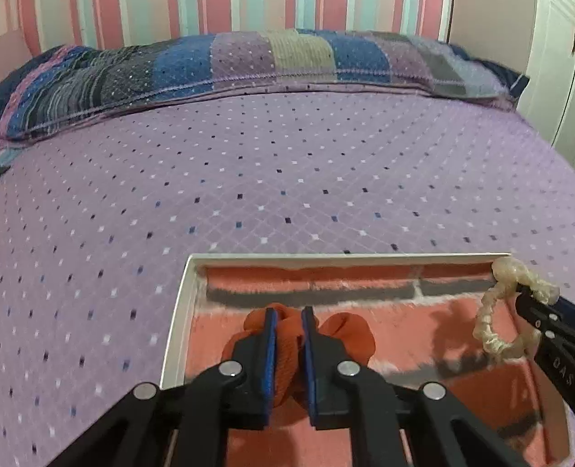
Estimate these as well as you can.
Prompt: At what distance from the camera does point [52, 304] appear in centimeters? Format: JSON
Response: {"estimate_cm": 22.3}

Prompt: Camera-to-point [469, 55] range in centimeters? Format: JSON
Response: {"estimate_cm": 92.1}

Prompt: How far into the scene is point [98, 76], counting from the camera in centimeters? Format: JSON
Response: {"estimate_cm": 59.4}

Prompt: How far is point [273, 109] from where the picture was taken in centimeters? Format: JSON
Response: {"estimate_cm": 56.3}

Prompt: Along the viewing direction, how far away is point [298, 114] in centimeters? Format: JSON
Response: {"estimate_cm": 54.1}

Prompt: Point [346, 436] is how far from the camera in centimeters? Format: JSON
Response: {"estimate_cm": 15.7}

